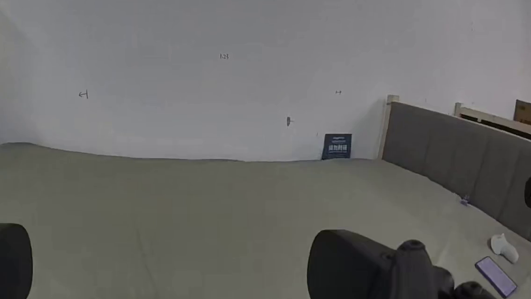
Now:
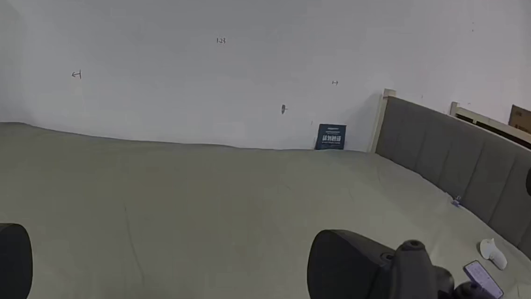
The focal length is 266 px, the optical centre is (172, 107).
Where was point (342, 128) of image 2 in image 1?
[348, 137]
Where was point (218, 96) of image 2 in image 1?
[224, 111]
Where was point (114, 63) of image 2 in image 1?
[120, 82]
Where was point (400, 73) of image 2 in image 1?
[403, 79]
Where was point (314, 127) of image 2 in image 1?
[320, 138]
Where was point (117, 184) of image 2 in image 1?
[127, 200]
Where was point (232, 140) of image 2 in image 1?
[239, 154]
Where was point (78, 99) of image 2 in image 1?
[85, 119]
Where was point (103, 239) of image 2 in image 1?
[115, 254]
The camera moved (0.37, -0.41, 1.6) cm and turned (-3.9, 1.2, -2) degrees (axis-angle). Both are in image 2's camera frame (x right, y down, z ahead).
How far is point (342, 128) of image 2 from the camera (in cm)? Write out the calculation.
Match in image 1: (348, 137)
Lens distortion: too large to triangulate
Depth by eye: about 120.7 cm
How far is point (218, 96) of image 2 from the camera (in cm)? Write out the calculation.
Match in image 1: (224, 111)
Lens distortion: small
Corrected for the turn = (224, 111) rotated by (3.9, -1.2, 2) degrees = (218, 95)
Disparity in y = 95 - 96 = -1 px, too small to triangulate
Depth by eye: about 117.8 cm
